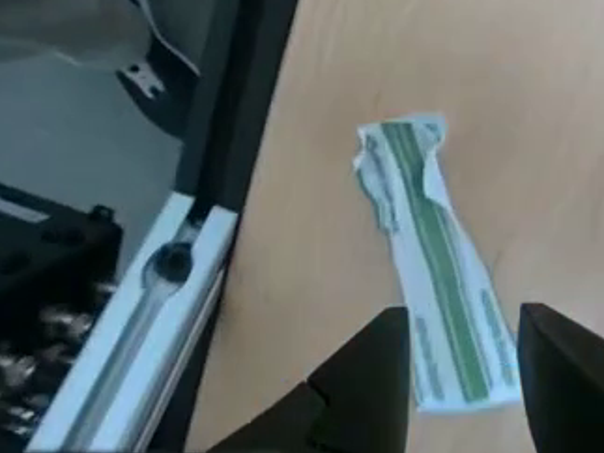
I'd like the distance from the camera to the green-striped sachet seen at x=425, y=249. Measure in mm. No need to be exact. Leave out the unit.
149
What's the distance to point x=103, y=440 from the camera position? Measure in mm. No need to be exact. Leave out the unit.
138
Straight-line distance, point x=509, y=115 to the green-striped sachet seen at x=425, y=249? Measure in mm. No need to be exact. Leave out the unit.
39
